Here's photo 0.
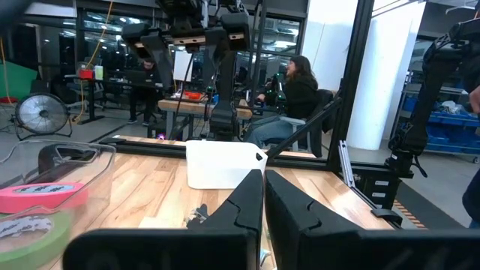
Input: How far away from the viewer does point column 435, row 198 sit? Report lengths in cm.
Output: ~276.1 cm
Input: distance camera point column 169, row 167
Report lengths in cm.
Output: ~66.7 cm
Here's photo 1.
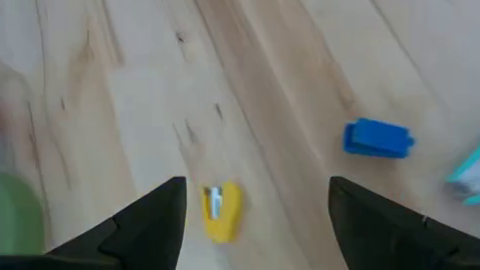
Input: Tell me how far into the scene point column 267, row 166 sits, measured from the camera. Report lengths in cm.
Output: ~22.7 cm
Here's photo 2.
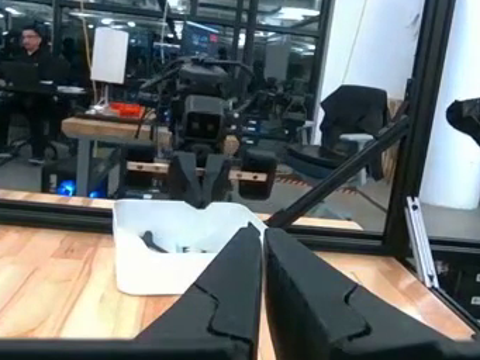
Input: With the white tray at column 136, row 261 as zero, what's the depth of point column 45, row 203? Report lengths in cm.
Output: ~24.8 cm
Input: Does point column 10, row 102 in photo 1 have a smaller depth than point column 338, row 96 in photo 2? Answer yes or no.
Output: yes
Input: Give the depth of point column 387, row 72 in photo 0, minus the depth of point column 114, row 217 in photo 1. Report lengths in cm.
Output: 398.7 cm
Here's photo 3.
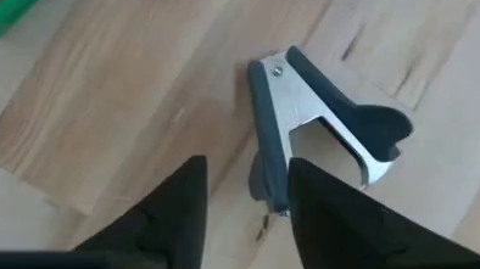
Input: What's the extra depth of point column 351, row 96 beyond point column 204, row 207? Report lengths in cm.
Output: ~6.2 cm
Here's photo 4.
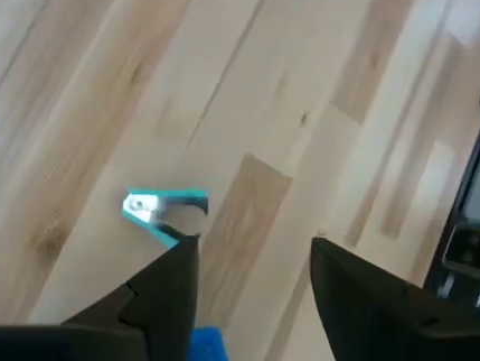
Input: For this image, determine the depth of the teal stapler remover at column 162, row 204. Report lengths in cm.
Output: ~23.7 cm
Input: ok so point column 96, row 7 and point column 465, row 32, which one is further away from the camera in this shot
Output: point column 465, row 32
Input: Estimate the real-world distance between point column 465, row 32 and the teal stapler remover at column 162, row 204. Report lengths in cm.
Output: ~35.5 cm
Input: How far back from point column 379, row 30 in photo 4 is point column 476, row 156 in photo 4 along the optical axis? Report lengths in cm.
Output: ~5.9 cm
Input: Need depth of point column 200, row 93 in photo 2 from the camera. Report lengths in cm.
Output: ~58.1 cm
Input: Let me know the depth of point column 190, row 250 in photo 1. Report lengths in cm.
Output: ~22.1 cm
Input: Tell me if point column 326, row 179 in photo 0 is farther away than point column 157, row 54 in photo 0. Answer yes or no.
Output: yes
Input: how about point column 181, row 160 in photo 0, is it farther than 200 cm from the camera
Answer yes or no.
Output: no
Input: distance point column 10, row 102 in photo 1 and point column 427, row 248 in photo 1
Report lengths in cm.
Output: ~34.0 cm
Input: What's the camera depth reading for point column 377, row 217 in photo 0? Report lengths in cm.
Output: ~53.1 cm
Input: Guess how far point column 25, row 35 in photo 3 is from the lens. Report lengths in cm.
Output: ~12.6 cm
